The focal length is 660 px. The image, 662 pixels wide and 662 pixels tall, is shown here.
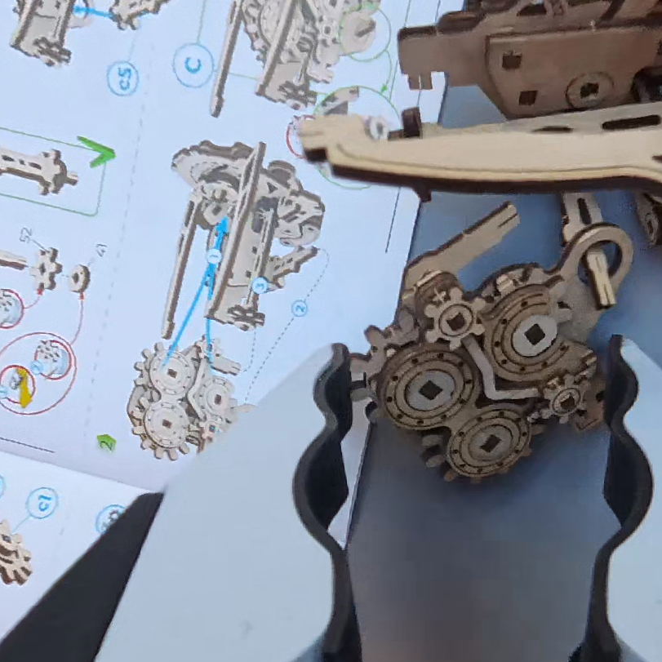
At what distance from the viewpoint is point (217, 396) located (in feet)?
0.568

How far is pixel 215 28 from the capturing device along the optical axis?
174mm

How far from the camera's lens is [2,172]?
192 mm

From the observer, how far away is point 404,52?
12.7 cm

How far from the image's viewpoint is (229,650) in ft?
0.235

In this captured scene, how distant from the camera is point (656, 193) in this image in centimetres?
7.9

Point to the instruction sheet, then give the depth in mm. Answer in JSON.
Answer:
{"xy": [56, 171], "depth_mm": 188}

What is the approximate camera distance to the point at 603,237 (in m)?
0.126
